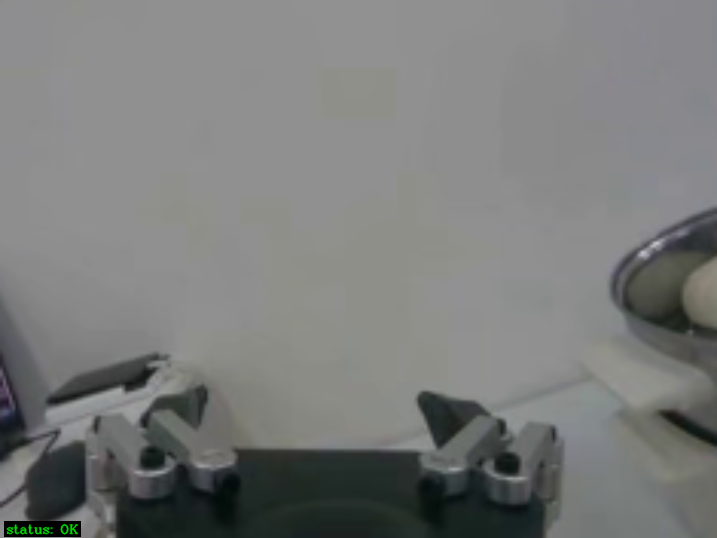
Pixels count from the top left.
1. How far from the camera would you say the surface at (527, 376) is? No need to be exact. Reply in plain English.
That's 726 millimeters.
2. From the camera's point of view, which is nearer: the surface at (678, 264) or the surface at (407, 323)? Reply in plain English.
Looks like the surface at (678, 264).
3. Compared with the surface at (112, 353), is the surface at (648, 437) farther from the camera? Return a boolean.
False
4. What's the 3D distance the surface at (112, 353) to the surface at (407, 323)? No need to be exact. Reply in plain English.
Approximately 412 millimeters.
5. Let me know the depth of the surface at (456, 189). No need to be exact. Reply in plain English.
673 millimeters.
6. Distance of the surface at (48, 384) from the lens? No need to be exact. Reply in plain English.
Maybe 742 millimeters.
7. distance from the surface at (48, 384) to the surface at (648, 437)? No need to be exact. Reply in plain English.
Just about 741 millimeters.
